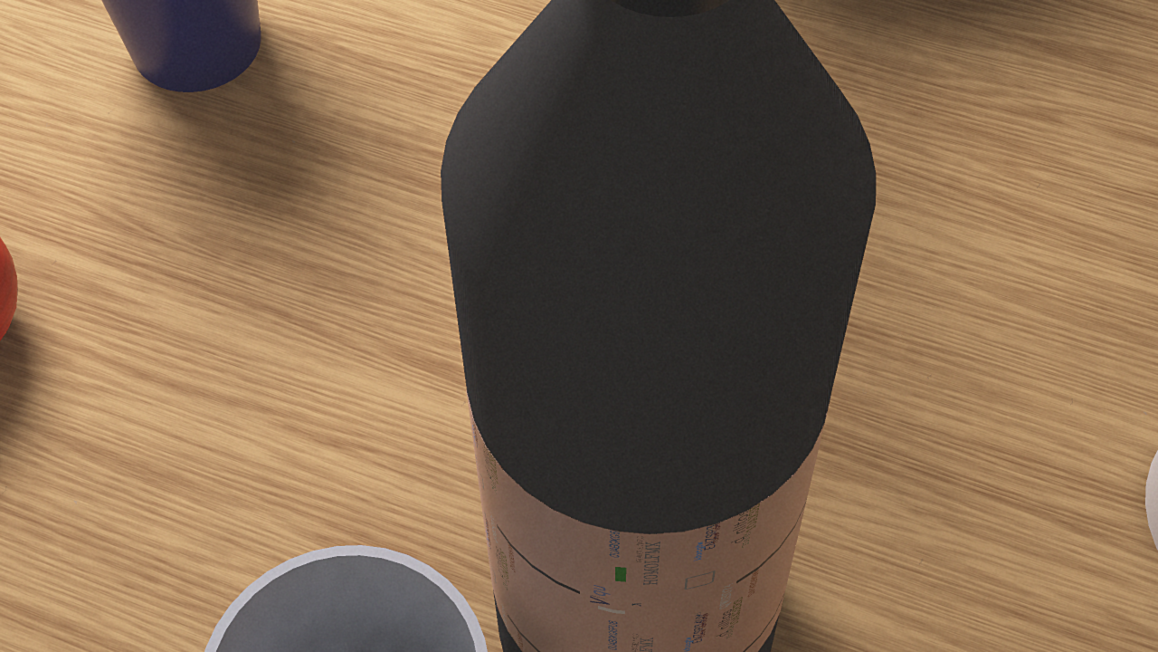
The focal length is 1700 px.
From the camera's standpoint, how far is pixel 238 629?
0.465 metres

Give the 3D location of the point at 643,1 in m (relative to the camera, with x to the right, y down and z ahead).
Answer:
(0.011, -0.054, 0.281)

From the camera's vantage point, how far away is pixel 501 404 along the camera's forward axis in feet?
1.203

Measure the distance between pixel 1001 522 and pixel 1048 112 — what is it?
17.5cm

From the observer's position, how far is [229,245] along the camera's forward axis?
2.029ft

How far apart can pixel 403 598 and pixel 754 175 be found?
22.5 centimetres

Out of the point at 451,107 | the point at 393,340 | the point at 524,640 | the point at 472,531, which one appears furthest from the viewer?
the point at 451,107

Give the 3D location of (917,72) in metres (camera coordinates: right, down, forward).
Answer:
(0.131, -0.098, 0.658)

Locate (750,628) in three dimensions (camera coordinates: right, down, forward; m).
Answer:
(0.047, 0.082, 0.465)

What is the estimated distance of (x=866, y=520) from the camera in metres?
0.558

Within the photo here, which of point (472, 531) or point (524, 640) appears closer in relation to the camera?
point (524, 640)

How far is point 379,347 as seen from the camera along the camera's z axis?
1.952 ft

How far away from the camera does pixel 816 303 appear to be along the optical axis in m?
0.327

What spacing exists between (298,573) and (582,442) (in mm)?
145

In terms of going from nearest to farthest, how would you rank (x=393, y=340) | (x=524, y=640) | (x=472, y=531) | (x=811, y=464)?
(x=811, y=464) → (x=524, y=640) → (x=472, y=531) → (x=393, y=340)

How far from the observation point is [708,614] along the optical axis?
435mm

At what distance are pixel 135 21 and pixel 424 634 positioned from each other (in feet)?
0.847

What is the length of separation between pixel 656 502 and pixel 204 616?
8.83 inches

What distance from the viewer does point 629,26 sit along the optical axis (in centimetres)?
28.7

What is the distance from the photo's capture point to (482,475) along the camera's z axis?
42.4 centimetres

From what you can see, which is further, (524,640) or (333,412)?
(333,412)

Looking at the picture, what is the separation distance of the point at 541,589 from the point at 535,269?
14.0 cm
